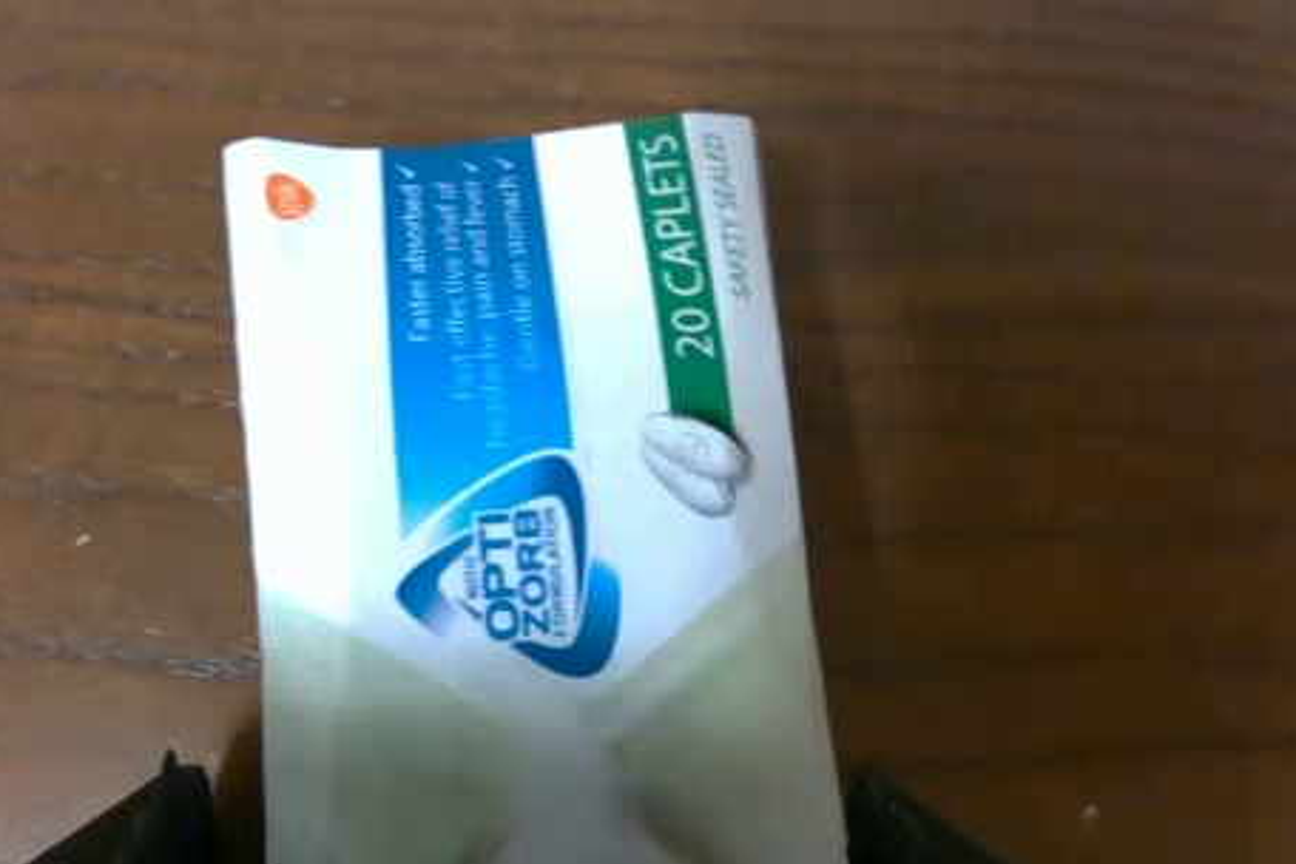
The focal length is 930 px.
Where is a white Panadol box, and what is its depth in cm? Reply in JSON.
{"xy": [561, 839], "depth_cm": 7.5}
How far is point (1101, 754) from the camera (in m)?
0.100
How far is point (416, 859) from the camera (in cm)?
7.5
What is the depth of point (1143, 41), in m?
0.115
